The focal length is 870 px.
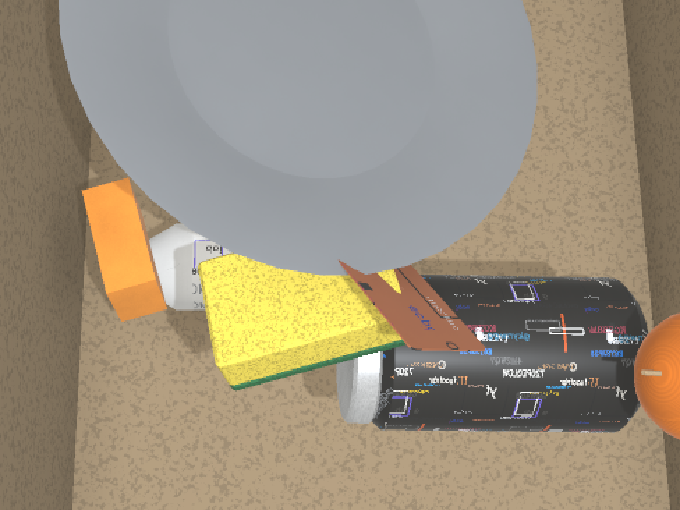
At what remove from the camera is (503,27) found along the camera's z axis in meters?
0.49

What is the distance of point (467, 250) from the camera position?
0.59 m

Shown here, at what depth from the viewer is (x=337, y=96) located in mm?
450

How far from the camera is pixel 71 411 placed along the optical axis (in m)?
0.53

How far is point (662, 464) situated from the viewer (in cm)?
56.5

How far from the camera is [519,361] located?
44.8 cm

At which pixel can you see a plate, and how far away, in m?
[301, 63], 0.447 m

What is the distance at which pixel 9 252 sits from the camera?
0.40 metres

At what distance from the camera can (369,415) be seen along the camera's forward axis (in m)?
0.46

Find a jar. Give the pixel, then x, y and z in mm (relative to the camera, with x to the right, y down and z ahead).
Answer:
(524,368), at (93, 58, 448)

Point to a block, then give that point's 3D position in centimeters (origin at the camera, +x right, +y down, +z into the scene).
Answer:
[123, 250], at (-12.2, -0.3, 48.3)
